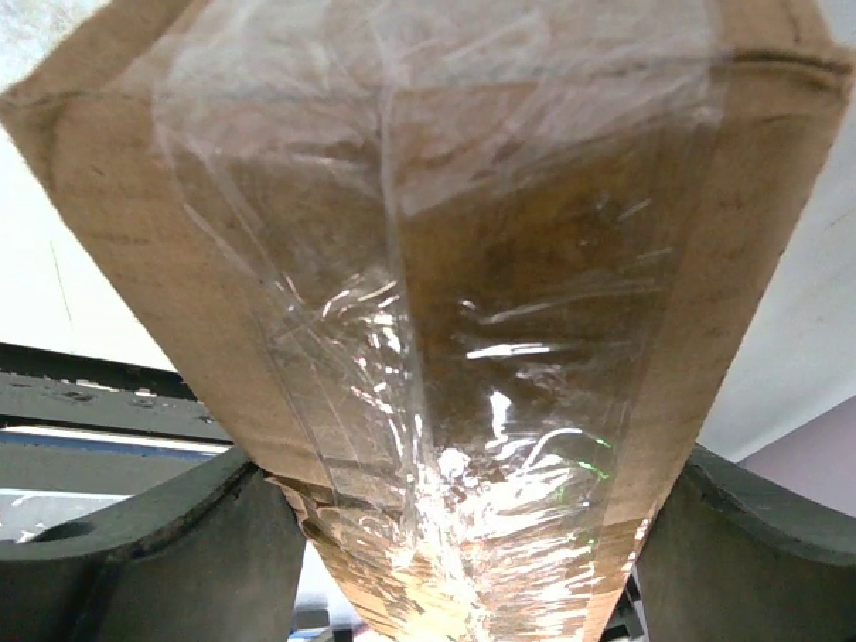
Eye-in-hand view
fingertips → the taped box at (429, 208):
9.8 cm
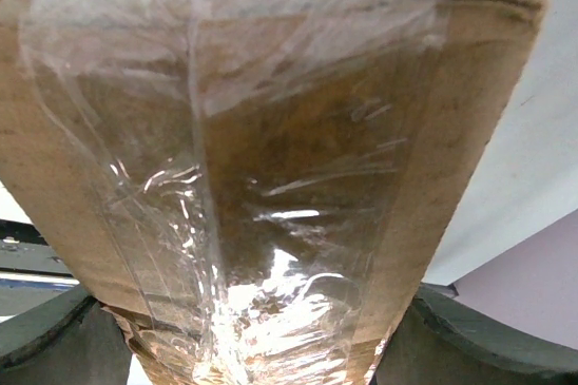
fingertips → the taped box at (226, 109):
10.0 cm
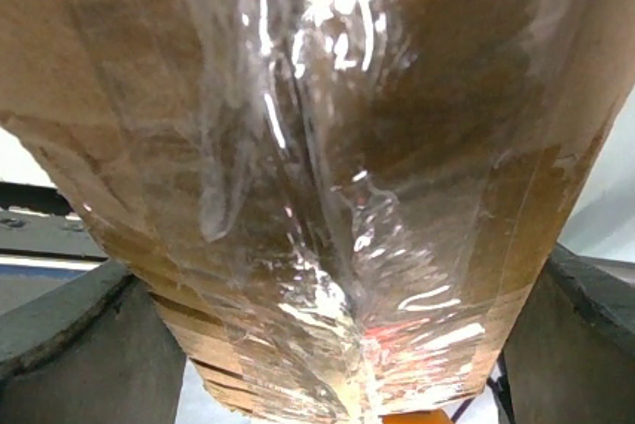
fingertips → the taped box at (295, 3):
10.2 cm
